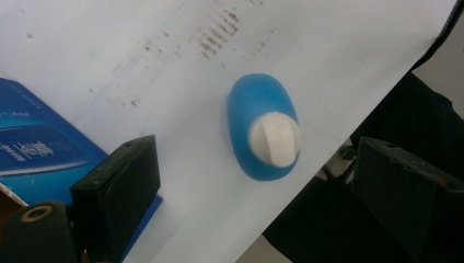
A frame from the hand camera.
Teleop here, how wide is the white cap so I can set the jaws? Answer in meters. Number only.
0.032

Tell me the distance from the camera to the white cap. Answer in meters. Number only.
0.141

